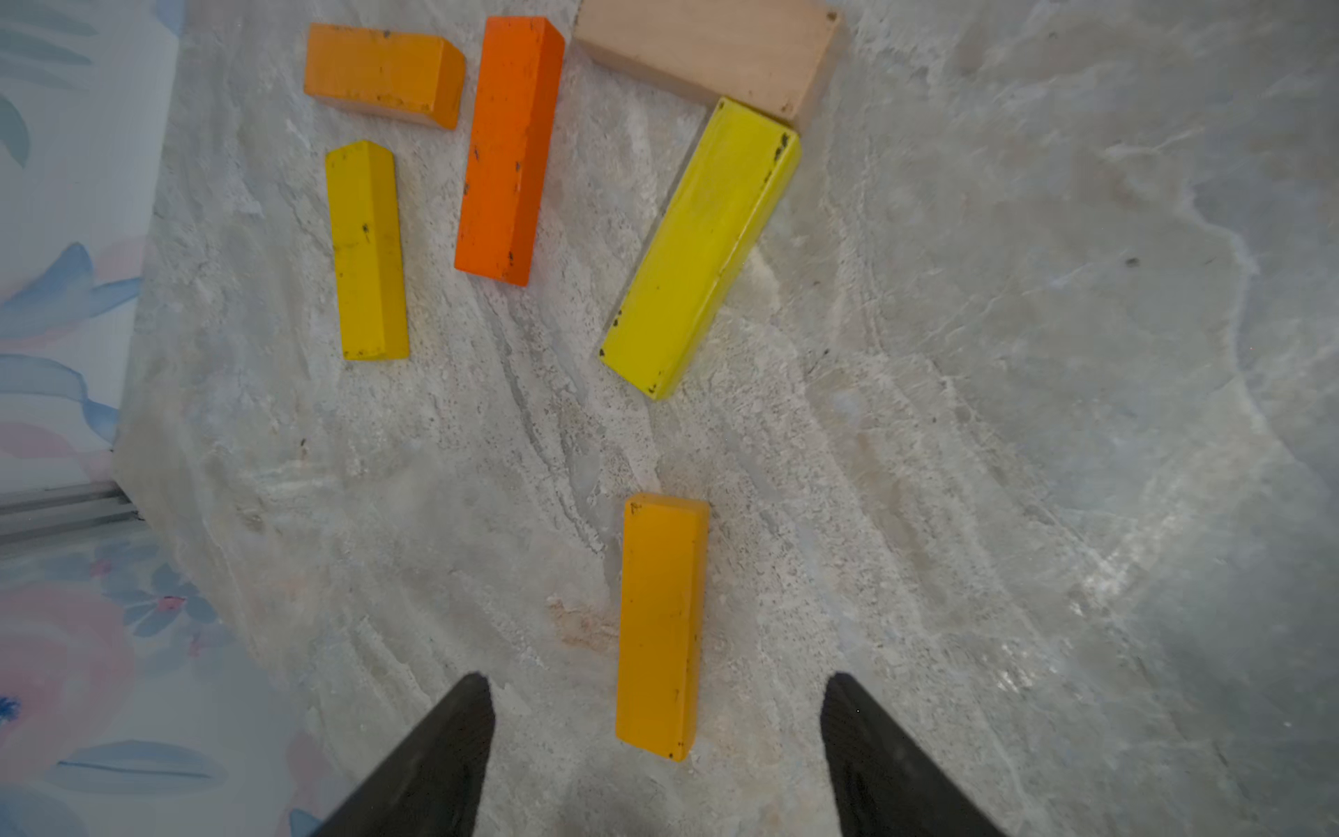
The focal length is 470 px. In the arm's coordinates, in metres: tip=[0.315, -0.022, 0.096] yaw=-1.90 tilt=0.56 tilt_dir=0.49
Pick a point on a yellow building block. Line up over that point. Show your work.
Yellow building block: pixel (360, 167)
Spot straight below the gripper: (758, 551)
Gap right in the image ≈ -0.176 m
Gap up in the image ≈ 0.148 m
Image right, in the arm's axes = (cos(yaw), sin(yaw)) = (cos(-1.90), sin(-1.90)) = (-0.323, -0.946)
Image up, in the arm's axes = (-sin(yaw), cos(yaw)) = (0.946, -0.323)
Move = gap right × image right + gap up × image up = -0.176 × (-0.323, -0.946) + 0.148 × (0.946, -0.323) = (0.197, 0.119) m
Target = tip + move = (0.315, -0.022) + (0.197, 0.119) = (0.512, 0.097) m
Length of the move = √(0.197² + 0.119²) = 0.230 m
Lined up already (within 0.02 m)? 0.230 ≥ 0.02, so no
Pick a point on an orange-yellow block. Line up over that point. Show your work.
Orange-yellow block: pixel (523, 42)
Spot straight below the gripper: (758, 551)
Gap right in the image ≈ -0.085 m
Gap up in the image ≈ 0.175 m
Image right, in the arm's axes = (cos(yaw), sin(yaw)) = (cos(-1.90), sin(-1.90)) = (-0.323, -0.946)
Image up, in the arm's axes = (-sin(yaw), cos(yaw)) = (0.946, -0.323)
Move = gap right × image right + gap up × image up = -0.085 × (-0.323, -0.946) + 0.175 × (0.946, -0.323) = (0.193, 0.024) m
Target = tip + move = (0.315, -0.022) + (0.193, 0.024) = (0.508, 0.002) m
Length of the move = √(0.193² + 0.024²) = 0.194 m
Lined up already (within 0.02 m)? 0.194 ≥ 0.02, so no
